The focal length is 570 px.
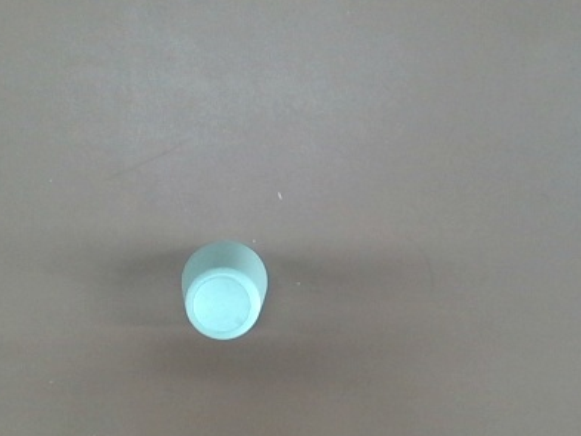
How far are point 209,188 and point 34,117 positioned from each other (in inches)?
6.25

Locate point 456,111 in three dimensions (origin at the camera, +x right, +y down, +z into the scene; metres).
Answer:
(0.140, -0.090, 0.508)

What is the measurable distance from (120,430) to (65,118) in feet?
0.94

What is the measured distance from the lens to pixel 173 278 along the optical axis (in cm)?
50.0

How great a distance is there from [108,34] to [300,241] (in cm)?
23.7

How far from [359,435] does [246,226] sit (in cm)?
22.5

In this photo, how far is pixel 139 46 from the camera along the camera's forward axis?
0.48 meters

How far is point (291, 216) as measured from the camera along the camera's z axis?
0.50 metres

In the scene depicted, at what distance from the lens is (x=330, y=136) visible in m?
0.50

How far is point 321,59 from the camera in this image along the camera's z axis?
19.42 inches

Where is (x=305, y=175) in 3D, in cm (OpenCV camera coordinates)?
(1.2, -3.6, 50.2)

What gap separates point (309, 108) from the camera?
496 mm

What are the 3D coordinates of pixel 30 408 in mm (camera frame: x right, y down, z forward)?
(-241, 176, 499)

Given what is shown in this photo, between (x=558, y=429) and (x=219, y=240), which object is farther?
(x=558, y=429)

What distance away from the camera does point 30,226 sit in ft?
1.59

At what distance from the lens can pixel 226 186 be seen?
49.6cm

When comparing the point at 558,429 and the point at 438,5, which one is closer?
the point at 438,5

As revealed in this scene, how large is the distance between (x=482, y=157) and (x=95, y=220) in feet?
1.12

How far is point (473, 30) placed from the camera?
503 mm

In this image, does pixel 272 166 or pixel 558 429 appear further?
pixel 558 429

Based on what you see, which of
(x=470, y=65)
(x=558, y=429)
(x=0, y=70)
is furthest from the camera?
(x=558, y=429)

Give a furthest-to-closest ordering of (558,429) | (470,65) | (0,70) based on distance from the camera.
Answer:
(558,429)
(470,65)
(0,70)
